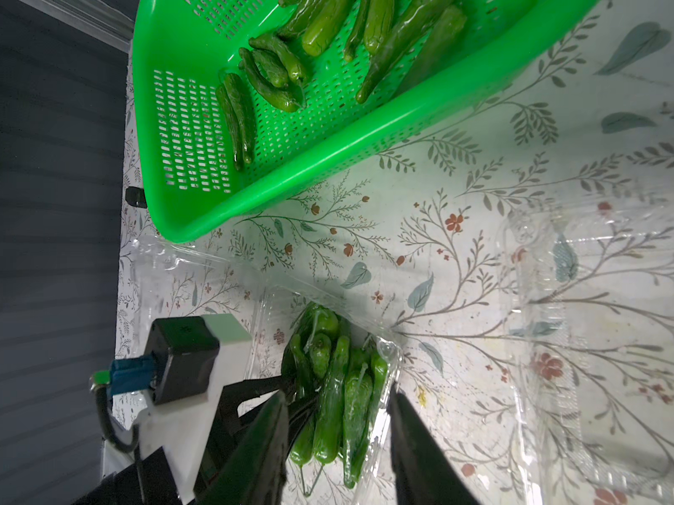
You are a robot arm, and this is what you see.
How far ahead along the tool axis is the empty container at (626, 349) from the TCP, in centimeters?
Roughly 6.1 cm.
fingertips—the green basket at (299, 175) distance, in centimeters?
The green basket at (299, 175) is 12.5 cm away.
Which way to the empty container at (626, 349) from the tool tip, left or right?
Easy: right.
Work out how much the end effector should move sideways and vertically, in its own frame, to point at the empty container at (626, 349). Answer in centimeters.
You'd move 16.5 cm right and 3.5 cm down.
